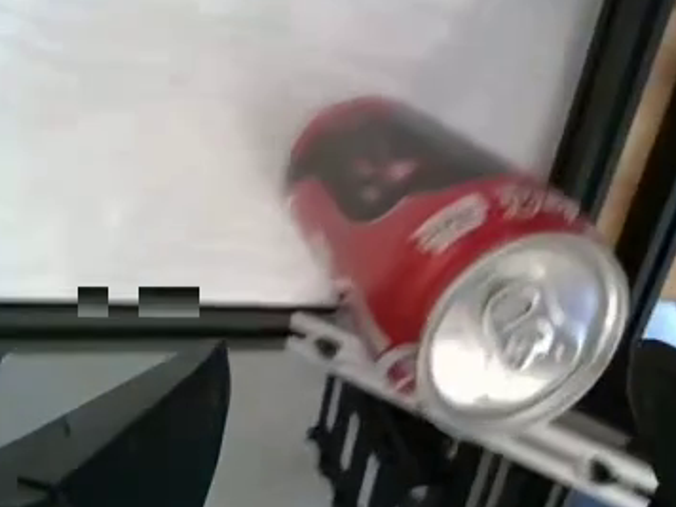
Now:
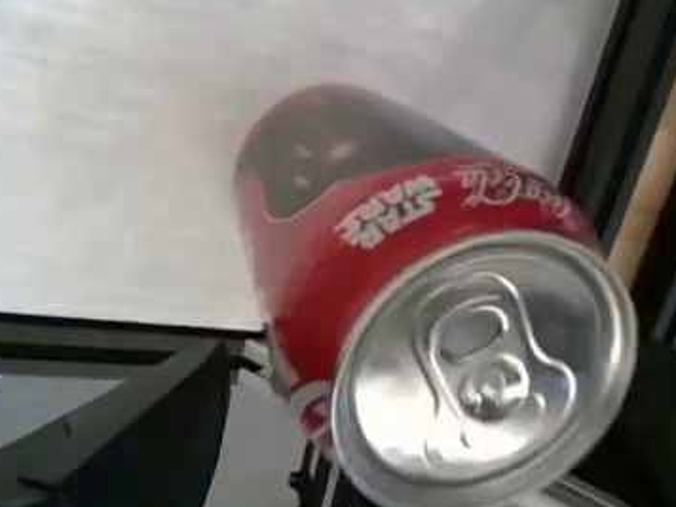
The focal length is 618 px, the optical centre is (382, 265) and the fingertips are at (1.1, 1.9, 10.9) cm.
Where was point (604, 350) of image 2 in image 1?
[602, 317]
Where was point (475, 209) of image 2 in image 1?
[512, 221]
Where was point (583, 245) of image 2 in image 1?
[589, 241]
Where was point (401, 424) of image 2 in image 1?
[463, 372]
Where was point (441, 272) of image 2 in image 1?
[491, 267]
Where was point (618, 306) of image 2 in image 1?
[613, 286]
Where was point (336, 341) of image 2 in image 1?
[420, 319]
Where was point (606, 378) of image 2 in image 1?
[603, 338]
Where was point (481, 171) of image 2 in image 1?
[514, 191]
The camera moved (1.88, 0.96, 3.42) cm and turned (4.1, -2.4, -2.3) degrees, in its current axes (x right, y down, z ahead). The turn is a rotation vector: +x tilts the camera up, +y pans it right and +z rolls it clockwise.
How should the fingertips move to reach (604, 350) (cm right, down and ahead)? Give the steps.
In image 1: (602, 317)
Lens distortion: small
Without the rotation = (602, 317) rotated by (-4.1, 2.4, 2.3) degrees = (631, 373)
Shift in x = 631 - 604 = 27 px
Pixels from centre = 631 - 382 = 249 px
Depth = (focal length * move right - pixels from centre * move ahead) / shift = (618 * 1.88 - 249 * 3.42) / 27 = (1161.84 - 851.58) / 27 = 310.26 / 27 = 11.5 cm
Right of the camera = (x - centre x) * depth / focal length = (604 - 382) * 11.5 / 618 = 4.1 cm
Down from the camera = (y - centre y) * depth / focal length = (350 - 265) * 11.5 / 618 = 1.6 cm
Offset = (right, down, depth) - fingertips = (4.1, 1.6, 11.5) - (1.1, 1.9, 10.9) = (3.0, -0.3, 0.6) cm
Between the fingers? maybe
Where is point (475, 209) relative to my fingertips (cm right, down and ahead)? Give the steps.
In image 1: (512, 221)
Lens distortion: small
Without the rotation = (512, 221) rotated by (-4.1, 2.4, 2.3) degrees = (540, 271)
Shift in x = 540 - 475 = 65 px
Pixels from centre = 540 - 382 = 158 px
Depth = (focal length * move right - pixels from centre * move ahead) / shift = (618 * 1.88 - 158 * 3.42) / 65 = (1161.84 - 540.36) / 65 = 621.48 / 65 = 9.6 cm
Right of the camera = (x - centre x) * depth / focal length = (475 - 382) * 9.6 / 618 = 1.4 cm
Down from the camera = (y - centre y) * depth / focal length = (209 - 265) * 9.6 / 618 = -0.9 cm
Offset = (right, down, depth) - fingertips = (1.4, -0.9, 9.6) - (1.1, 1.9, 10.9) = (0.3, -2.8, -1.3) cm
Between the fingers? no
